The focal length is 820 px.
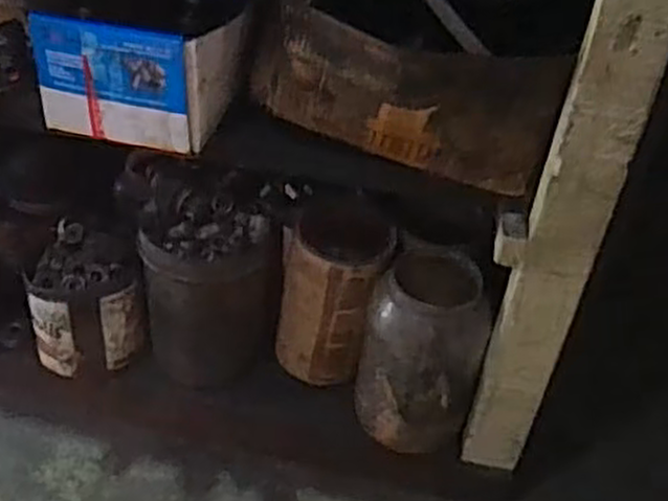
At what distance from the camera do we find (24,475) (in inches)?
42.34

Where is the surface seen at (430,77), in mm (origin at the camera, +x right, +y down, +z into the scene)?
(93, -167, 793)

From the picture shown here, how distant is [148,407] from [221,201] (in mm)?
326

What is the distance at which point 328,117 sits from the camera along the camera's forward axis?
85.8 cm

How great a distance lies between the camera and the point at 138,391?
1.122 metres

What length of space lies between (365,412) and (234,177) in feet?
1.115

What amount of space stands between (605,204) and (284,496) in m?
0.571

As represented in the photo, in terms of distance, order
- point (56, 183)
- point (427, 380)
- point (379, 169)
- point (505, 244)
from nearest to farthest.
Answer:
1. point (505, 244)
2. point (427, 380)
3. point (379, 169)
4. point (56, 183)

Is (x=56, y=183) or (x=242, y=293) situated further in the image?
(x=56, y=183)

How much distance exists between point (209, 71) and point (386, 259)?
30.3 centimetres

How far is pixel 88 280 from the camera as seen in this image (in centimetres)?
101.5

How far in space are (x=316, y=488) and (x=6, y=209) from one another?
0.595 m

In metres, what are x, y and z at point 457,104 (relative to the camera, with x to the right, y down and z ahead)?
(0.121, -0.145, 0.811)

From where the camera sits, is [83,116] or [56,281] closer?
[83,116]

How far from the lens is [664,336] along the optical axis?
128.7cm

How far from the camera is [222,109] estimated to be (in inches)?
35.97

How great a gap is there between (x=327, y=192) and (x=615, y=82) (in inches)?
17.17

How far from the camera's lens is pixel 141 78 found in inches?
33.08

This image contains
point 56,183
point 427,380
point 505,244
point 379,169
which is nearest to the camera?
point 505,244

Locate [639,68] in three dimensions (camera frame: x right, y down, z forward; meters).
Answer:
(0.260, -0.156, 0.711)

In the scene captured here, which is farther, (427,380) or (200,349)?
(200,349)

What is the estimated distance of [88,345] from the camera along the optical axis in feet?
3.455

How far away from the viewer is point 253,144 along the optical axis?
1082mm
